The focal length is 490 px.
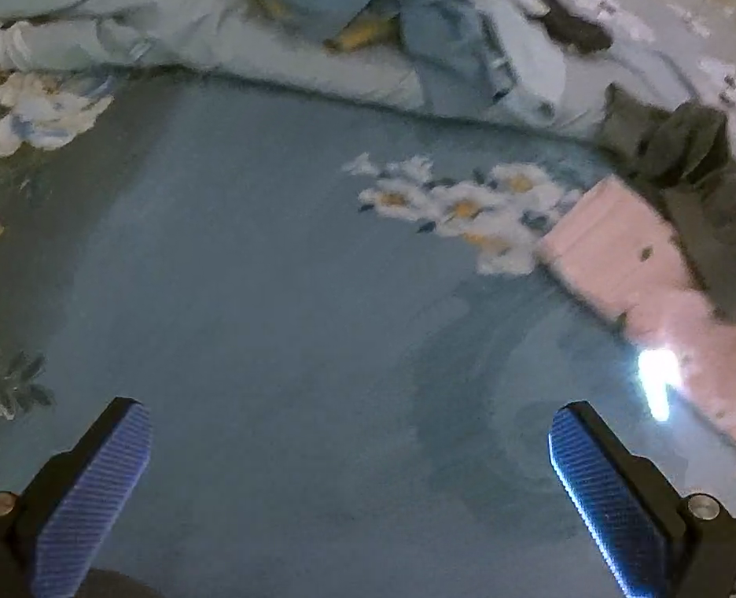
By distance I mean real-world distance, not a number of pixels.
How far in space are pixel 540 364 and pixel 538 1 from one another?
18.06 inches

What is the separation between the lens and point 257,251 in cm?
36.5

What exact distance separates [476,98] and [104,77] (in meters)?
0.431

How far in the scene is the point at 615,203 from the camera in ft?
1.405

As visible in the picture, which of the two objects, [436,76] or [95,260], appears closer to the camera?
[95,260]

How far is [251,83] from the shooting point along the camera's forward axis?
1.568 ft

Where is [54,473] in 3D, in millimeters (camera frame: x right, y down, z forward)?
(-59, 35, 73)

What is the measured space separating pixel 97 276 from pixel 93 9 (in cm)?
34.7

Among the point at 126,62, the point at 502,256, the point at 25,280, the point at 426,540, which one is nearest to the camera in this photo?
the point at 426,540

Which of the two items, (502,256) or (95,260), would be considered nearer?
(95,260)

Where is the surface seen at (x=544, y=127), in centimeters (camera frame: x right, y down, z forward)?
(19.5, -18.3, 47.8)

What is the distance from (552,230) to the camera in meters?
0.409

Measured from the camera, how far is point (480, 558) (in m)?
0.264

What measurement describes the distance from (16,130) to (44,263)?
0.212 metres

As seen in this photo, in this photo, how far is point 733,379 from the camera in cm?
34.0

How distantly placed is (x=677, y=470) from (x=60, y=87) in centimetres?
72.9

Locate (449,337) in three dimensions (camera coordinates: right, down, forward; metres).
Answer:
(0.059, 0.028, 0.348)

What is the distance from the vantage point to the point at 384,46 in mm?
472

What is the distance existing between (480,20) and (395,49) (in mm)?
102

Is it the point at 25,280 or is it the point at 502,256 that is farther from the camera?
the point at 502,256

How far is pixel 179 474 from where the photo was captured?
0.266 metres

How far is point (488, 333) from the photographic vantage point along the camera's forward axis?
0.355 m

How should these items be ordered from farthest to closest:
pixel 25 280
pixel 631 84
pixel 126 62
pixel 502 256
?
1. pixel 631 84
2. pixel 126 62
3. pixel 502 256
4. pixel 25 280
